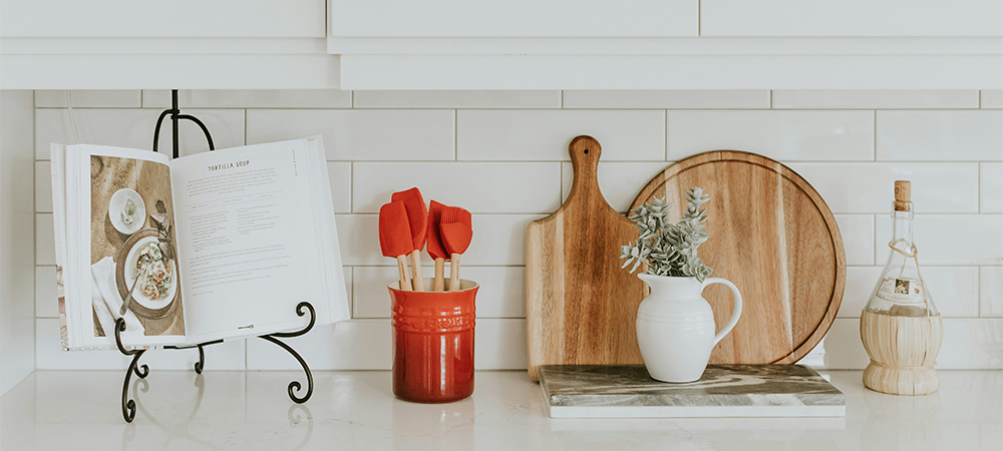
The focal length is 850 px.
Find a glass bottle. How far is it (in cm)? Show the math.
Pixel: (901, 315)
Endpoints: (901, 180), (901, 393)
Span in pixels = 393 - 180 = 213 px
Real span ≈ 30.0 cm
Depth = focal length · real span / span in pixels = 850 · 30.0 / 213 = 119.7 cm
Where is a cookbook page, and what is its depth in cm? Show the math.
Pixel: (124, 248)
Endpoints: (110, 147), (136, 344)
Span in pixels = √((136 - 110)² + (344 - 147)²) = 199 px
Real span ≈ 25.9 cm
Depth = focal length · real span / span in pixels = 850 · 25.9 / 199 = 110.6 cm
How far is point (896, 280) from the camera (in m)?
1.196
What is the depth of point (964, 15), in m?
1.007
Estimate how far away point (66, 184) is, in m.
1.077
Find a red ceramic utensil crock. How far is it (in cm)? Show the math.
Pixel: (433, 344)
Endpoints: (430, 402), (435, 292)
Span in pixels = √((435 - 430)² + (402 - 292)²) = 110 px
Real span ≈ 15.1 cm
Depth = focal length · real span / span in pixels = 850 · 15.1 / 110 = 116.7 cm
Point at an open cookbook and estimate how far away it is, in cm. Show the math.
Pixel: (193, 243)
Endpoints: (56, 249), (337, 239)
Span in pixels = √((337 - 56)² + (249 - 239)²) = 281 px
Real span ≈ 38.4 cm
Depth = focal length · real span / span in pixels = 850 · 38.4 / 281 = 116.2 cm
